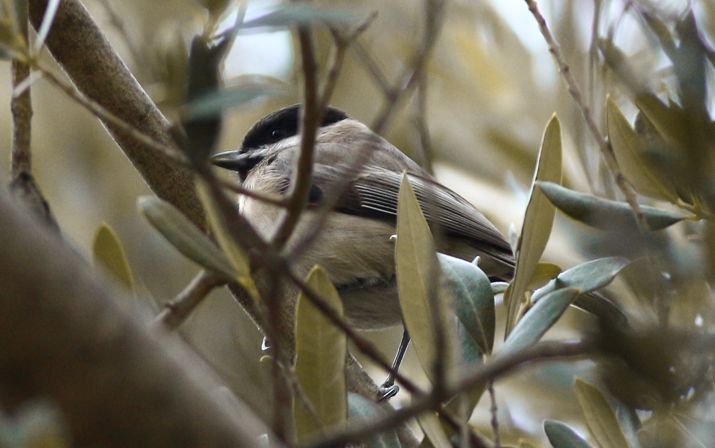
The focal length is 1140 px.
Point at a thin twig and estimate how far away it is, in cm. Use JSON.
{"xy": [306, 140], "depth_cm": 26.2}
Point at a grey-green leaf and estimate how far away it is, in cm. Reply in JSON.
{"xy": [319, 360], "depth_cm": 30.6}
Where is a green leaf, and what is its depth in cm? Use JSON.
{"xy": [534, 220], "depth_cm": 33.7}
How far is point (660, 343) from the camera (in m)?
0.23
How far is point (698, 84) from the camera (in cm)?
23.9
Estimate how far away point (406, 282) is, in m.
0.32
